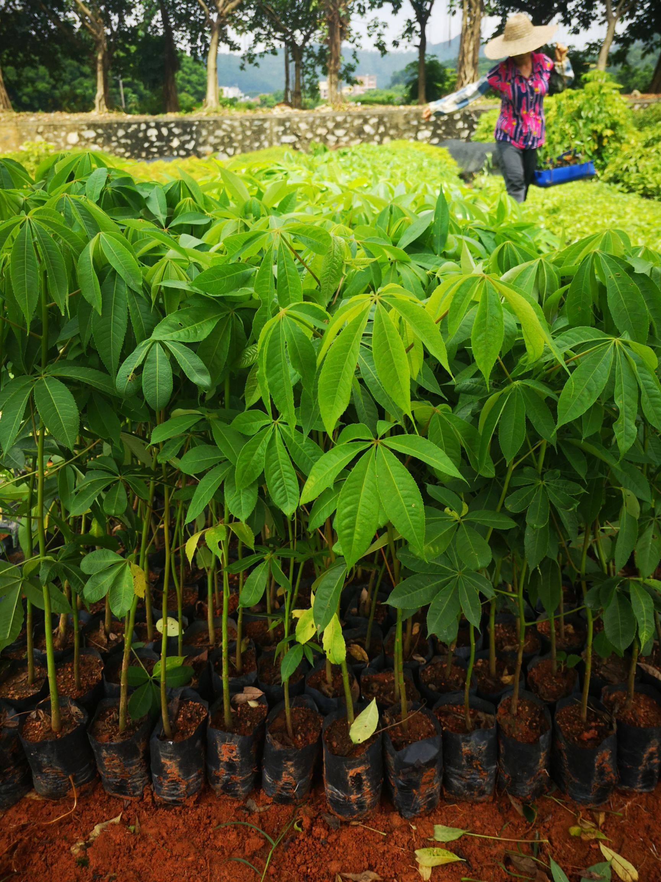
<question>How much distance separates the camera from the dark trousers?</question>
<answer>4.60 m</answer>
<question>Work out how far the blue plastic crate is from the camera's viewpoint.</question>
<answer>4.96 m</answer>
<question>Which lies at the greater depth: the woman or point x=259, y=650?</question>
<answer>The woman</answer>
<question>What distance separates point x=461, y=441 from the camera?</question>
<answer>1.84 m</answer>
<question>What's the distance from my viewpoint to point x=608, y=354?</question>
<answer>1.78 m</answer>
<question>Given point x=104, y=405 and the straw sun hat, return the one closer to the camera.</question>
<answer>Point x=104, y=405</answer>
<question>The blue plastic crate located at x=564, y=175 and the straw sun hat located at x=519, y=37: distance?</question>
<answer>0.91 m</answer>
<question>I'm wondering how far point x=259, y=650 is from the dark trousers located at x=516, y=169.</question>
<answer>3.37 m</answer>
